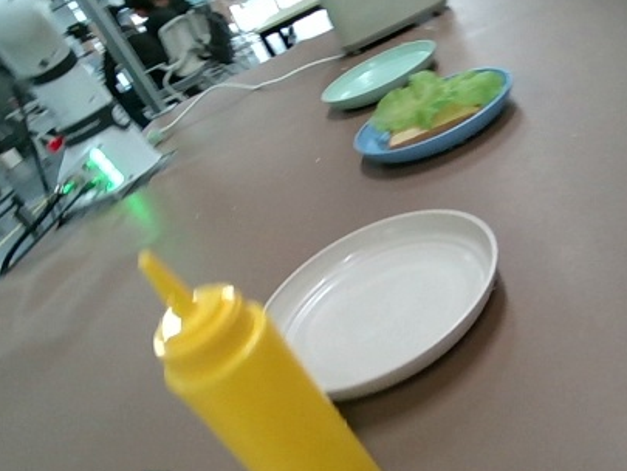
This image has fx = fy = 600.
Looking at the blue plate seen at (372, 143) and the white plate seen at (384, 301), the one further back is the blue plate.
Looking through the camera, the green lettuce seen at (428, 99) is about 27.5 inches away.
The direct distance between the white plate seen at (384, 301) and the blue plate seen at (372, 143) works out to 12.3 inches.
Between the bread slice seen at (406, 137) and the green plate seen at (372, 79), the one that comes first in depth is the bread slice.
